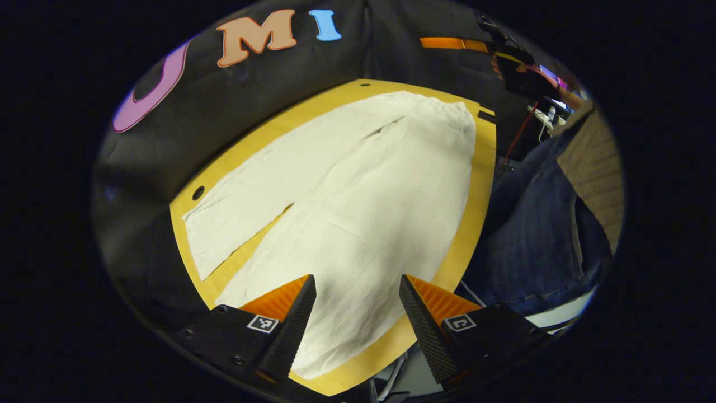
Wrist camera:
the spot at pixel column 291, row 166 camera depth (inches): 13
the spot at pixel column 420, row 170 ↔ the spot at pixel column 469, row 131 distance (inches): 9
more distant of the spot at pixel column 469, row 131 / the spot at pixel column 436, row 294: spot at pixel column 469, row 131
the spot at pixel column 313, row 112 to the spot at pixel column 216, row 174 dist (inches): 15
